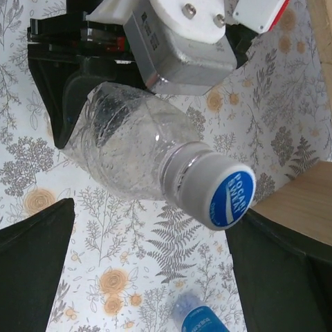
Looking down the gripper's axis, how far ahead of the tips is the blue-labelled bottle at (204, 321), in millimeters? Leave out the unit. 6
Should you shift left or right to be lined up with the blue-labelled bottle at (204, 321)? right
